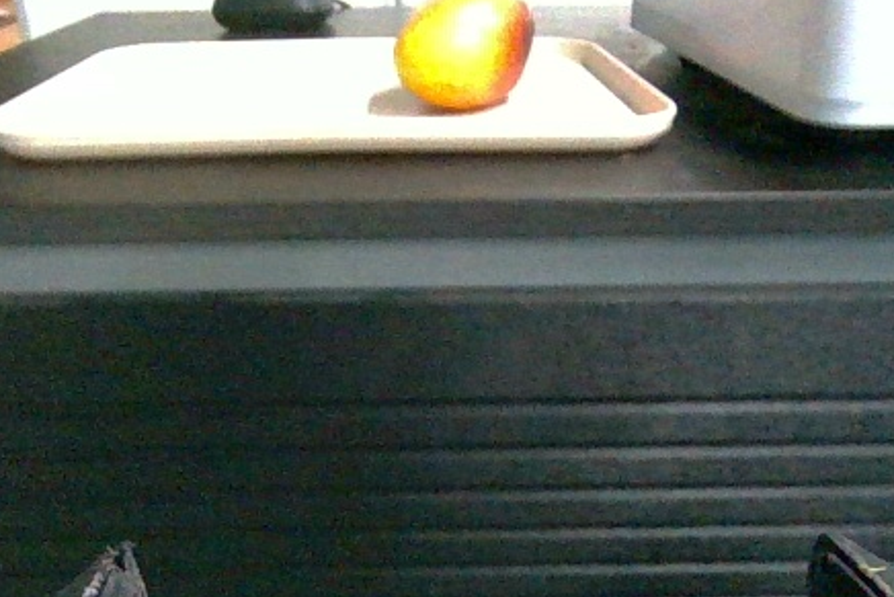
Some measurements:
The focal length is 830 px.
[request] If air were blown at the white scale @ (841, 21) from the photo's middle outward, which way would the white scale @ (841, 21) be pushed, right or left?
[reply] Right.
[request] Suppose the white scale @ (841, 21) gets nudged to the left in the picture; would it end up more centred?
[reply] Yes.
